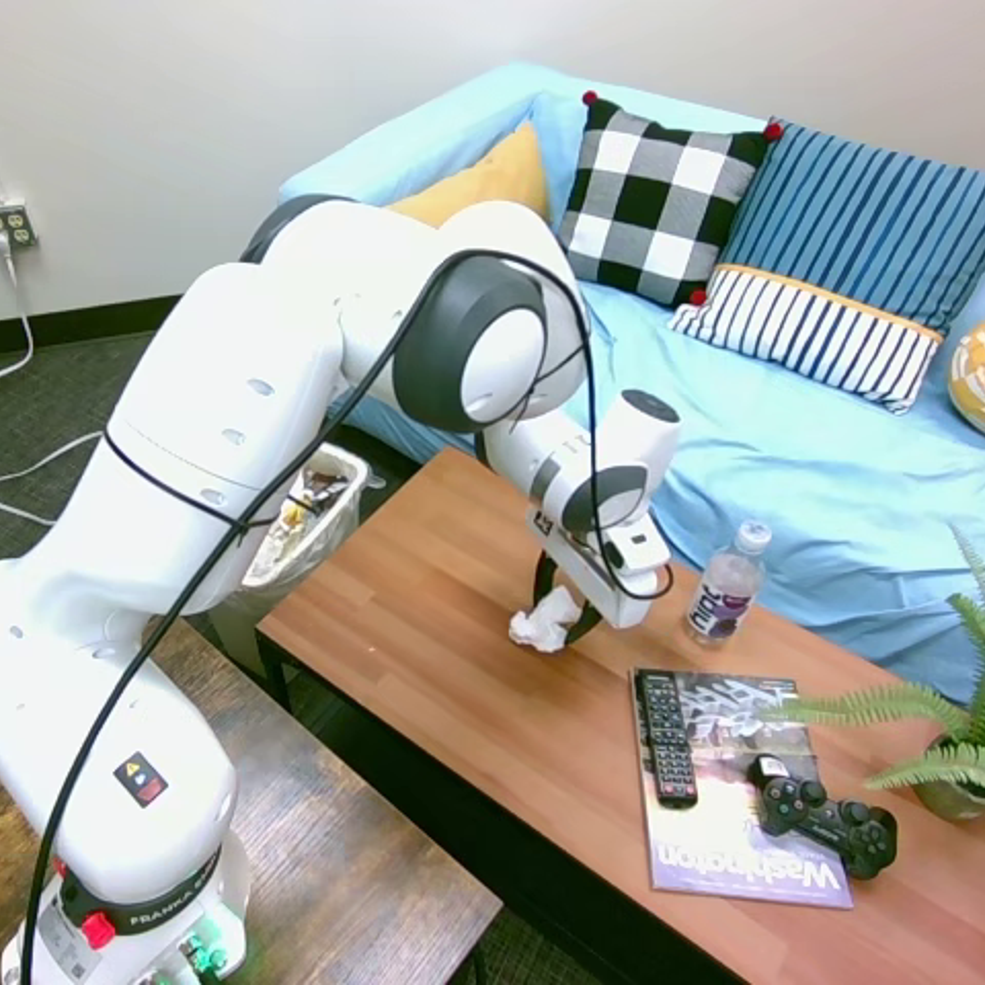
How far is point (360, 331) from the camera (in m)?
0.462
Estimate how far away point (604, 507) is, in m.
0.795
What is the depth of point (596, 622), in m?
0.980
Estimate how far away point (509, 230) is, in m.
0.527
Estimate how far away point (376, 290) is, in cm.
45.4
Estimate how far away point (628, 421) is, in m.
0.812
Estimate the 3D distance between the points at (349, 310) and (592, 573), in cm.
58.2
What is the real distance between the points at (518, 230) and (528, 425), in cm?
32.9
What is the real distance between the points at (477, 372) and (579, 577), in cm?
58.4
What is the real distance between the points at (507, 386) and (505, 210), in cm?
15.9
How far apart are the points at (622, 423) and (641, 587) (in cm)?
19.6
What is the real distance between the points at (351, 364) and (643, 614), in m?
0.578
